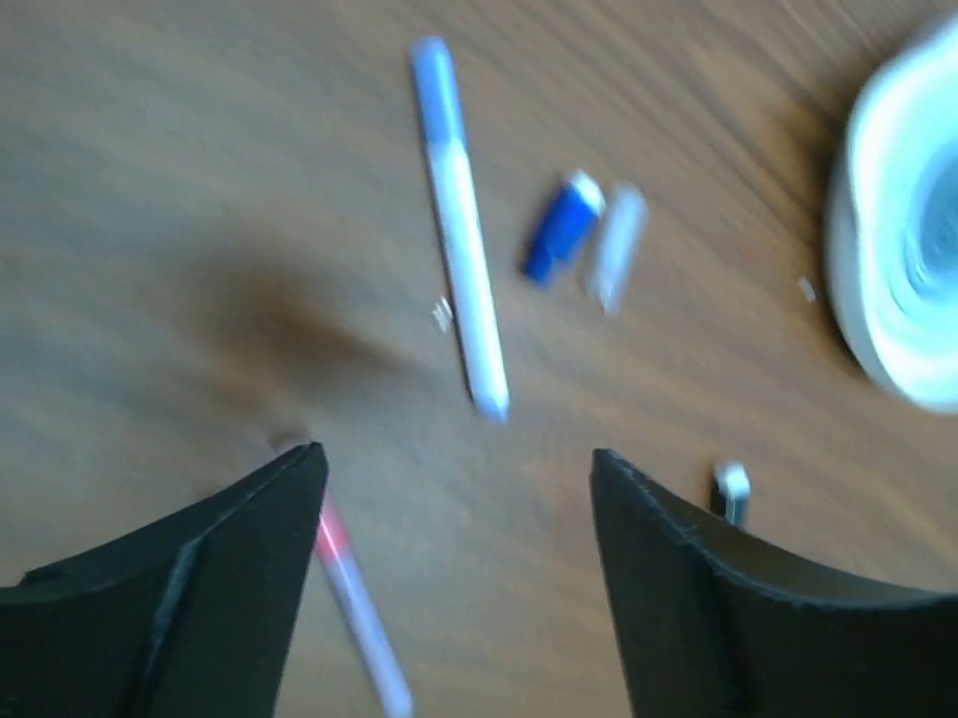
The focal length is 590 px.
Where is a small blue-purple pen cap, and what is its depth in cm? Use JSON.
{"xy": [434, 71], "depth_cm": 17.8}
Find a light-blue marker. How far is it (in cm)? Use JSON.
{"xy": [443, 133], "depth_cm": 18.3}
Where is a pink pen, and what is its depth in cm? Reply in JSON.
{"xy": [334, 549], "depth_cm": 19.9}
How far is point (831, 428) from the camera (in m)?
0.302
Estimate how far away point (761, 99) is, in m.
0.241
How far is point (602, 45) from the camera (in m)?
0.208
